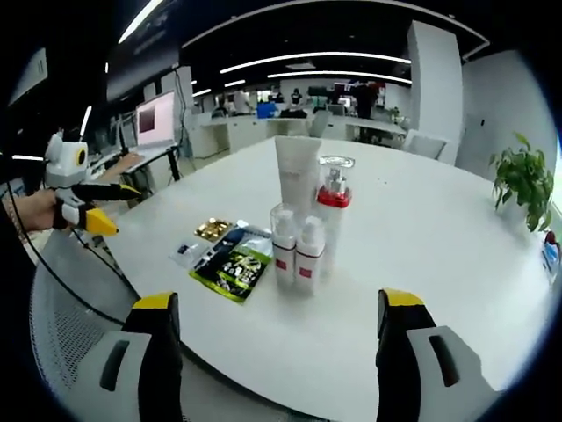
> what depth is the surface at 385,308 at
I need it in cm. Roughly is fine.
~8 centimetres
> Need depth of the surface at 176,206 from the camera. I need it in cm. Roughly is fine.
~48 centimetres
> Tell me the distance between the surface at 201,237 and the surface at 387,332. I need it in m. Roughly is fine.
~0.36 metres
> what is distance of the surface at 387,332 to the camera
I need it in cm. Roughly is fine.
~6 centimetres
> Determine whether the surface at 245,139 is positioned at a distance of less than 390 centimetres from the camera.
Yes
